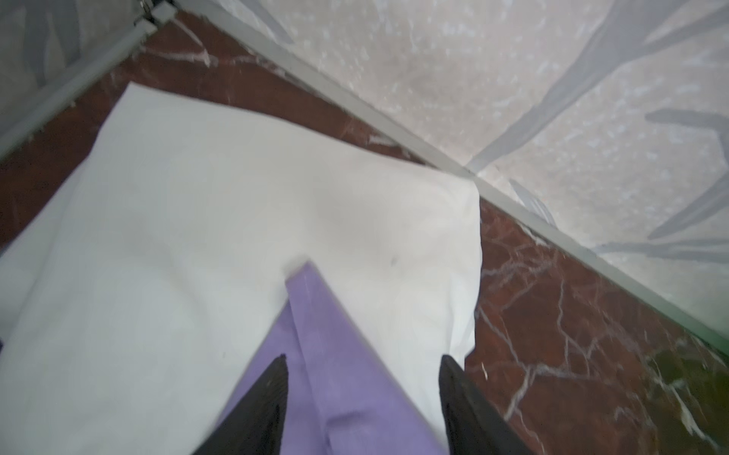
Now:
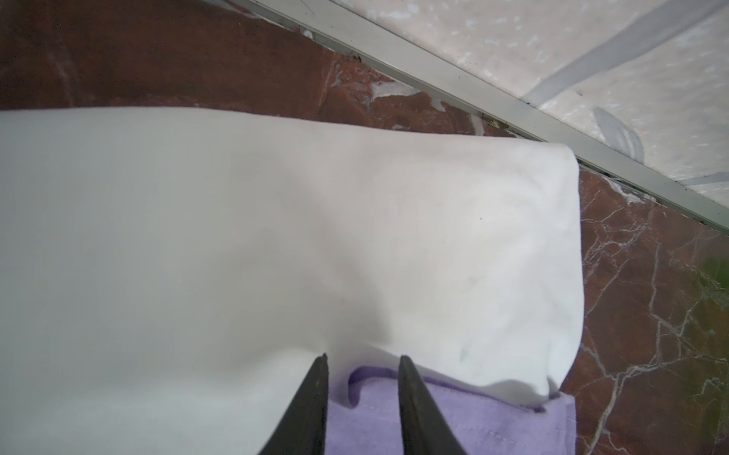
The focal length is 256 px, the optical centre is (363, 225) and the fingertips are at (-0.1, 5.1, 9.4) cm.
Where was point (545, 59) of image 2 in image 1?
[471, 144]
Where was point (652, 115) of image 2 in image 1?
[544, 188]
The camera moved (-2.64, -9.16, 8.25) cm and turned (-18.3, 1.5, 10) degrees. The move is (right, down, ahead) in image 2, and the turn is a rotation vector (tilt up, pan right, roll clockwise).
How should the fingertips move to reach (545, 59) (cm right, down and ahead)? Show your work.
In image 1: (471, 144)
Lens distortion: small
Corrected for the turn = (471, 144) rotated by (18.3, -1.5, -10) degrees = (456, 20)
Shift in x = 456 - 545 = -89 px
Pixels from centre = 456 - 363 = 93 px
Depth = (focal length * move right - pixels from centre * move ahead) / shift = (256 * (-2.64) - 93 * 8.25) / (-89) = (-675.84 - 767.25) / (-89) = -1443.09 / (-89) = 16.2 cm
Right of the camera: about 11.5 cm
Down from the camera: about -9.9 cm
From the fingertips = (right, down, depth) - fingertips = (11.5, -9.9, 16.2) - (-0.1, 5.1, 9.4) = (11.6, -15.0, 6.8) cm
Between the fingers? no
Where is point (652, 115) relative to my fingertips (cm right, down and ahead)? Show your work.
In image 1: (544, 188)
Lens distortion: small
Corrected for the turn = (544, 188) rotated by (18.3, -1.5, -10) degrees = (539, 64)
Shift in x = 539 - 652 = -113 px
Pixels from centre = 539 - 363 = 176 px
Depth = (focal length * move right - pixels from centre * move ahead) / shift = (256 * (-2.64) - 176 * 8.25) / (-113) = (-675.84 - 1452) / (-113) = -2127.84 / (-113) = 18.8 cm
Right of the camera: about 21.3 cm
Down from the camera: about -7.6 cm
From the fingertips = (right, down, depth) - fingertips = (21.3, -7.6, 18.8) - (-0.1, 5.1, 9.4) = (21.4, -12.7, 9.4) cm
Between the fingers? no
